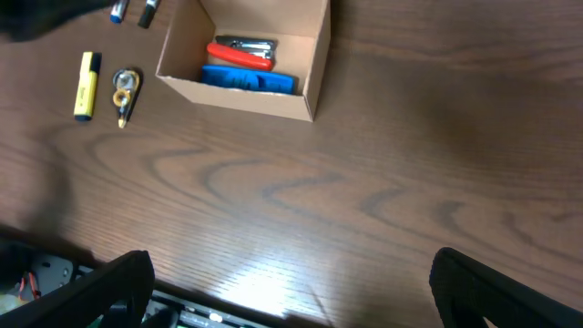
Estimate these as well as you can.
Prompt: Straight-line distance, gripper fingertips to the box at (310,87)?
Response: 282 mm.

